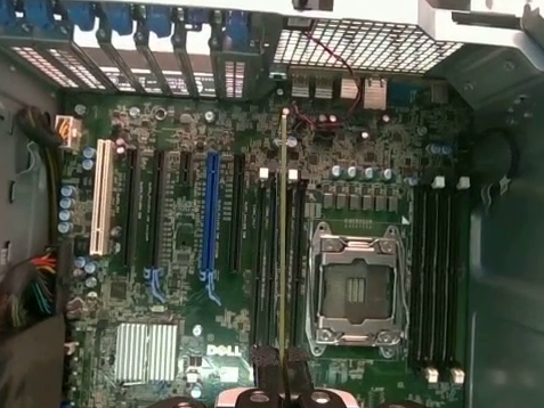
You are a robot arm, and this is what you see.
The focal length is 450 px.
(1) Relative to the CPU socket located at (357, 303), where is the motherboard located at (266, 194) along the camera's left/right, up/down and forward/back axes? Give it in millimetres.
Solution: Left 71 mm, up 85 mm, forward 3 mm
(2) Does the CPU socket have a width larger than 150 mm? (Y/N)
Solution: N
